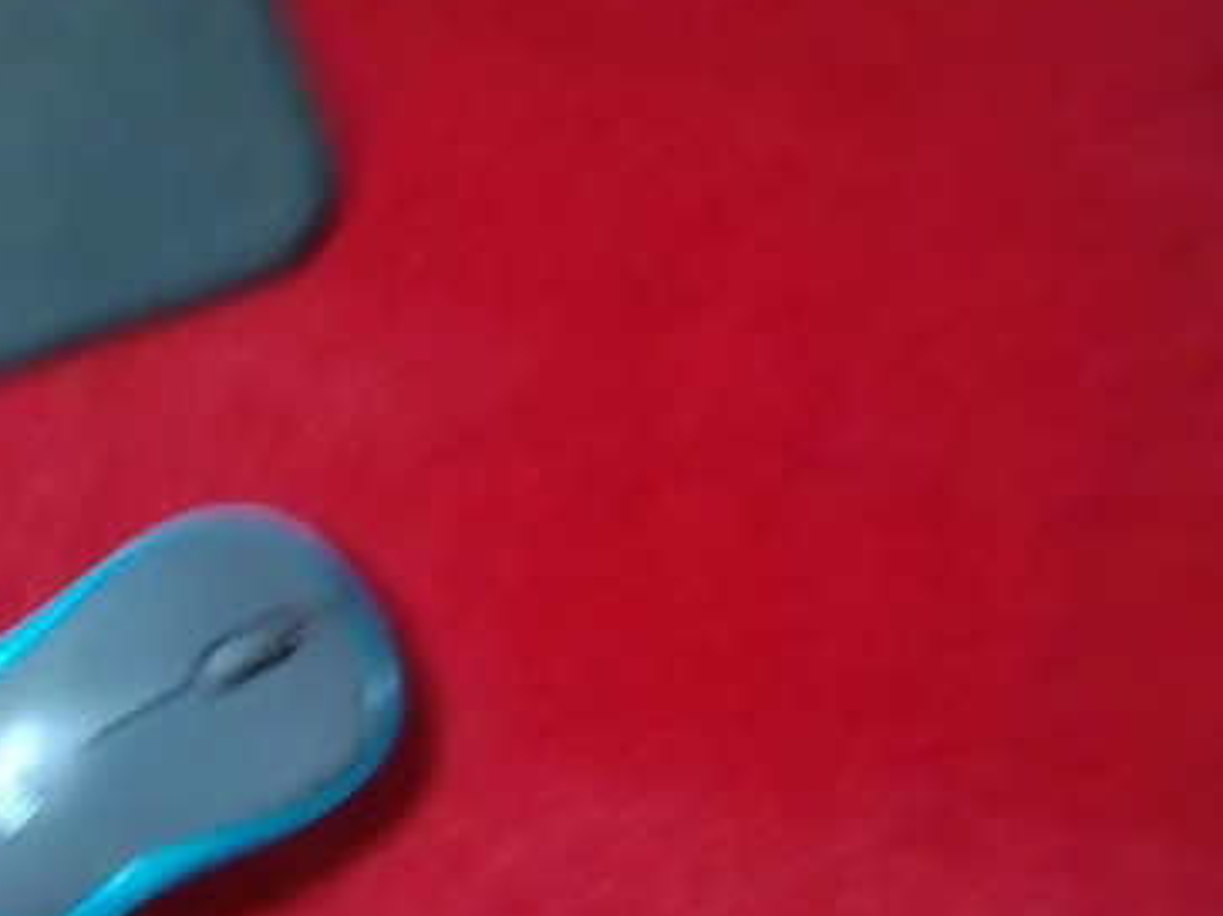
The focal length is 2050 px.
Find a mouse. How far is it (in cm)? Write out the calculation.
Pixel: (200, 698)
Endpoints: (57, 597), (209, 867)
Apparent span = √((209 - 57)² + (867 - 597)²) = 310 px
True span ≈ 5.5 cm
Distance from the camera = focal length × true span / apparent span = 2050 × 5.5 / 310 = 36.4 cm
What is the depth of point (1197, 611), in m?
0.356
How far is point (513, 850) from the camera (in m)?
0.375
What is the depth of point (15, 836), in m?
0.352
